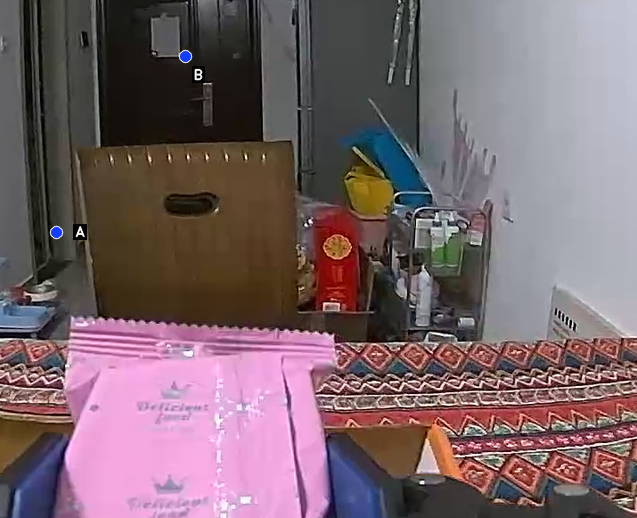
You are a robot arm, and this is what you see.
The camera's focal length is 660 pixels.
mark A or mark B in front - mark A
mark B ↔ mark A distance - 1.67 m
